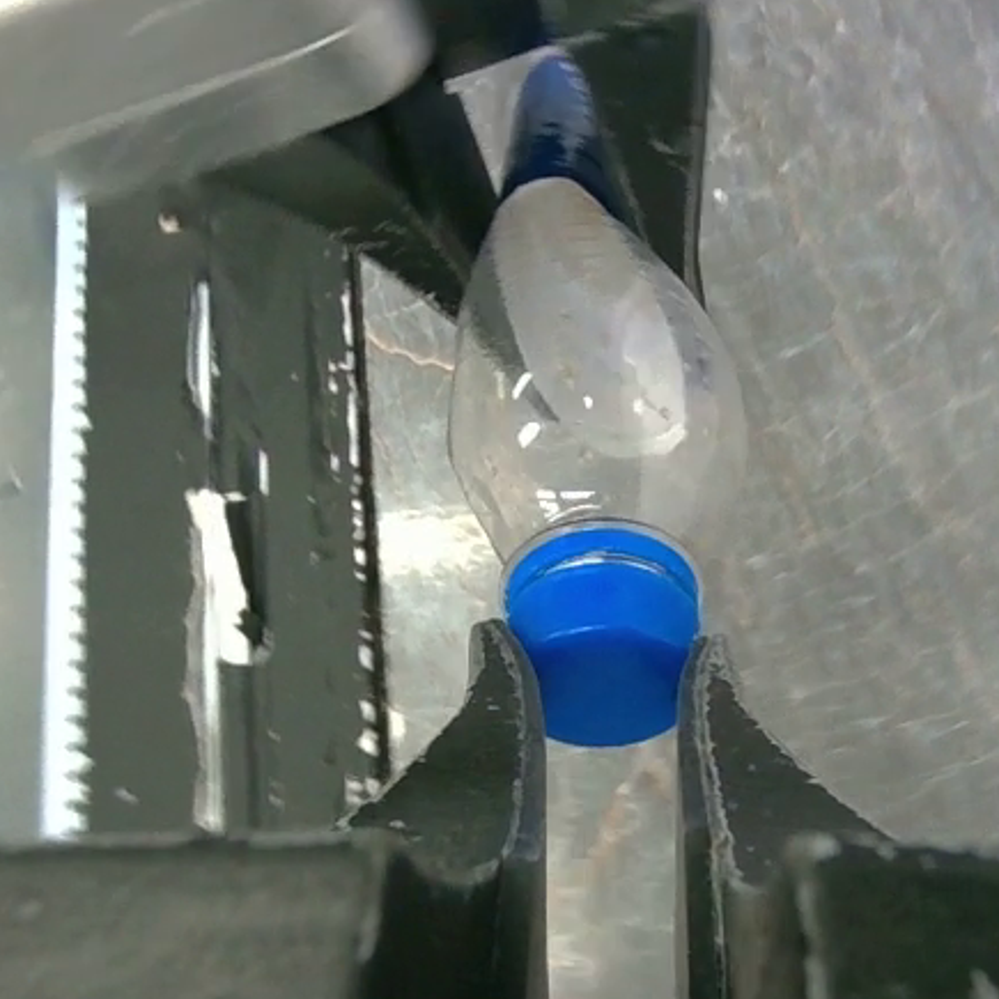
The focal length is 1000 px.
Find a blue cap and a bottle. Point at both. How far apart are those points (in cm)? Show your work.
Blue cap: pixel (600, 589), depth ≈ 14.0 cm
Bottle: pixel (593, 393), depth ≈ 16.3 cm
Offset across the image ≈ 3.1 cm
Depth offset = 16.3 - 14.0 = 2.3 cm
Distance = √(offset across the image² + depth offset²) = √(3.1² + 2.3²) = 3.9 cm
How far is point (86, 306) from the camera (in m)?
0.425
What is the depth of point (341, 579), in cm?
39.6
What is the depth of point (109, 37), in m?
0.083
